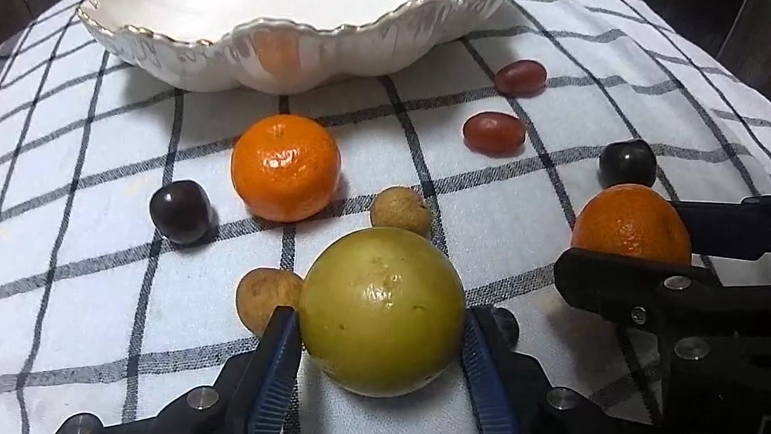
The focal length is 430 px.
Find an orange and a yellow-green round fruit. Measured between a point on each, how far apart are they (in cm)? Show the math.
Orange: pixel (286, 159), depth ~ 15.5 cm
Yellow-green round fruit: pixel (380, 311), depth ~ 10.1 cm
Gap in the image plane ~ 5.5 cm
Depth gap = 15.5 - 10.1 = 5.4 cm
Distance = sqrt(gap in the image plane**2 + depth gap**2) = sqrt(5.5**2 + 5.4**2) = 7.7 cm
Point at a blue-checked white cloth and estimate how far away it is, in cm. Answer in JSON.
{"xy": [48, 305], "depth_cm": 15.0}
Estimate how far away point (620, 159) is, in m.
0.169
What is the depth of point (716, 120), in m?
0.189
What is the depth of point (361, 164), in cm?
19.4
